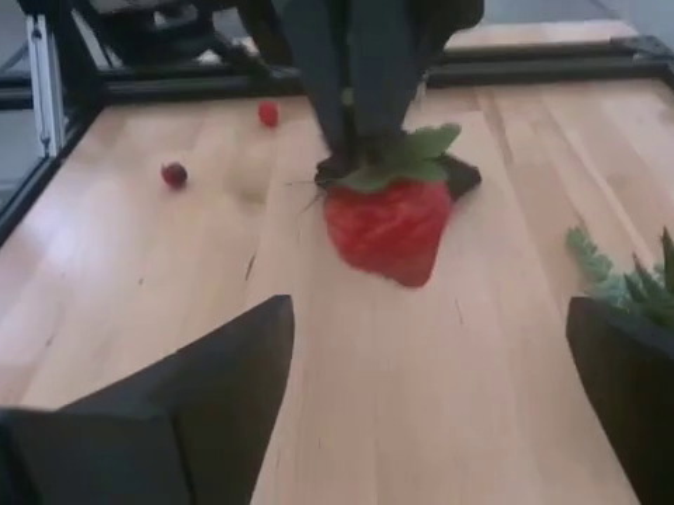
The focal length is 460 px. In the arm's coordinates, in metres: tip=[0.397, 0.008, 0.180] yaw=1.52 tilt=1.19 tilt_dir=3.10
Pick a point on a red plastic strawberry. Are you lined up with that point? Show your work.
Red plastic strawberry: pixel (385, 227)
Where the gripper would land if lowered straight down: below the image
Error right in the image ≈ -0.009 m
Error up in the image ≈ 0.022 m
Image right, in the arm's axes = (cos(yaw), sin(yaw)) = (cos(1.52), sin(1.52)) = (0.051, 0.999)
Image up, in the arm's axes = (-sin(yaw), cos(yaw)) = (-0.999, 0.051)
Move = error right × image right + error up × image up = -0.009 × (0.051, 0.999) + 0.022 × (-0.999, 0.051) = (-0.022, -0.008) m
Target = tip + move = (0.397, 0.008) + (-0.022, -0.008) = (0.375, 0.000) m
Length of the move = √((-0.022)² + (-0.008)²) = 0.023 m
Lined up (within 0.02 m)? 0.023 ≥ 0.02, so no
